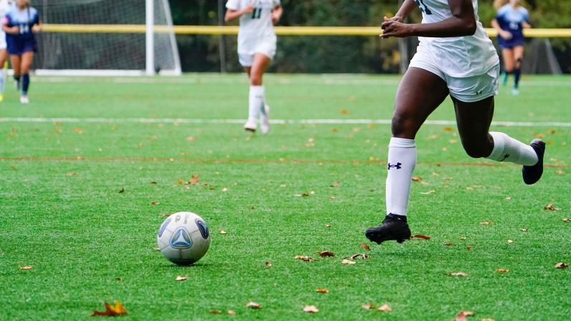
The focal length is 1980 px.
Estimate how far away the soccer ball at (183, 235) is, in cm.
1004.7
